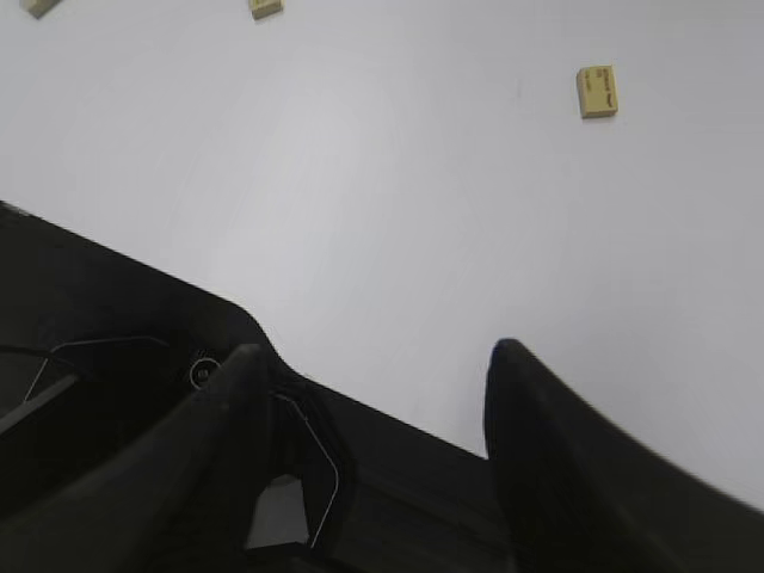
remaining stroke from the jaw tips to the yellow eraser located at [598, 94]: 11.5 in.
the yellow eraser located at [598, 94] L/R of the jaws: Right.
